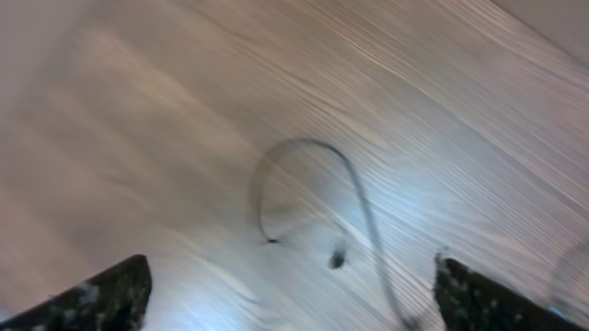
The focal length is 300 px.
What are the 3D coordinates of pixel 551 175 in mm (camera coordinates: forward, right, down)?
(412, 357, 12)

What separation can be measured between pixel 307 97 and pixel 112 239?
1.152ft

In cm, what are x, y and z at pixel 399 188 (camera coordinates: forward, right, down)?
(42.0, 14.7, 3.0)

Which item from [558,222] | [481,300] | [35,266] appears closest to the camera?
[481,300]

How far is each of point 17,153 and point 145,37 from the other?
0.261 metres

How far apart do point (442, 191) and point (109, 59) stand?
52.8 centimetres

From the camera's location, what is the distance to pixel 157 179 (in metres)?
0.435

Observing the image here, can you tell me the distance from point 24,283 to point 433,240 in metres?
0.594

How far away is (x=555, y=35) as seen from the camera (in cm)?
41.1

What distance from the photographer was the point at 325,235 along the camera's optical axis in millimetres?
421

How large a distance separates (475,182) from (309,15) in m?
0.339

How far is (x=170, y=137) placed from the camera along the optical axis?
17.25 inches

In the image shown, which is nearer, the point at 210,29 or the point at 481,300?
the point at 481,300

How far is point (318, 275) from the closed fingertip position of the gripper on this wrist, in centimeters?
34.5

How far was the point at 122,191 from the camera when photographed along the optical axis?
17.17 inches

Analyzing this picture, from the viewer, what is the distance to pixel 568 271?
40.3 cm

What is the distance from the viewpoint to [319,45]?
43.8 centimetres

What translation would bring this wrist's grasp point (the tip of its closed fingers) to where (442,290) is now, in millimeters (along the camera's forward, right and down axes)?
(-6, 45, 3)

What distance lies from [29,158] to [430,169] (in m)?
0.590

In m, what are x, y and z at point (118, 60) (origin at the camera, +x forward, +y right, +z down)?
(0.449, -0.268, -0.161)

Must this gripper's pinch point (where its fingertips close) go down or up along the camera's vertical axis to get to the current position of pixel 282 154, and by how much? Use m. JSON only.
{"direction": "up", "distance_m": 0.051}

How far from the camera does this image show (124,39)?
1.478 feet

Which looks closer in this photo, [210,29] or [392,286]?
[392,286]

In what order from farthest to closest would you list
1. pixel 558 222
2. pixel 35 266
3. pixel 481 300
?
1. pixel 35 266
2. pixel 558 222
3. pixel 481 300

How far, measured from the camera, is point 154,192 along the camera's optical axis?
1.424ft

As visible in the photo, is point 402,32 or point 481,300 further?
point 402,32

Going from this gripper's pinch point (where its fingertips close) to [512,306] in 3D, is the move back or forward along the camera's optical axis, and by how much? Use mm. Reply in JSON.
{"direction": "back", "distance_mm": 31}
